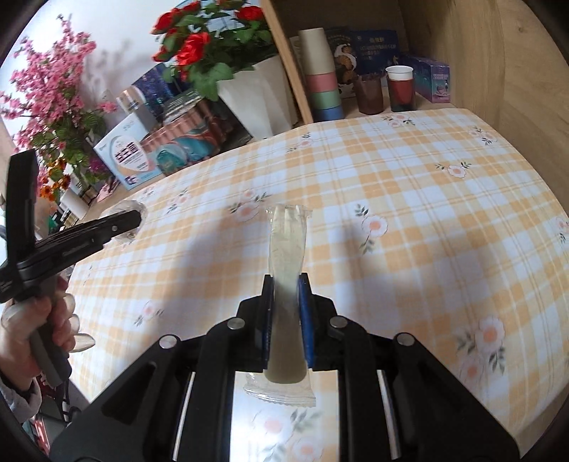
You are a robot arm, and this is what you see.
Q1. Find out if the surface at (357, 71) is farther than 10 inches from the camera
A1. Yes.

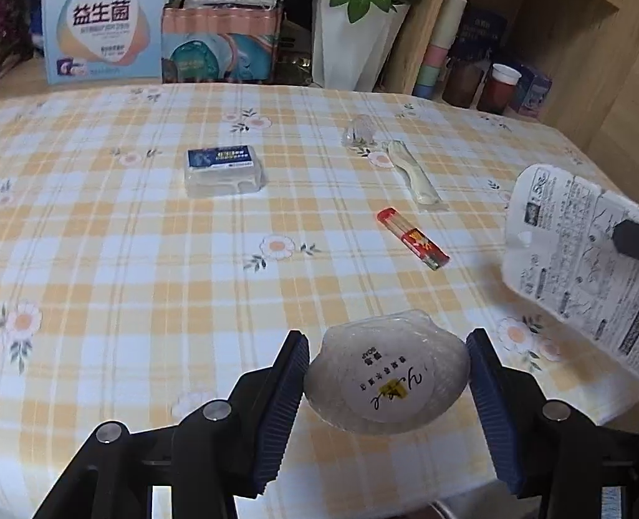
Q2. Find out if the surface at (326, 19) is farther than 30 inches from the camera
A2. No.

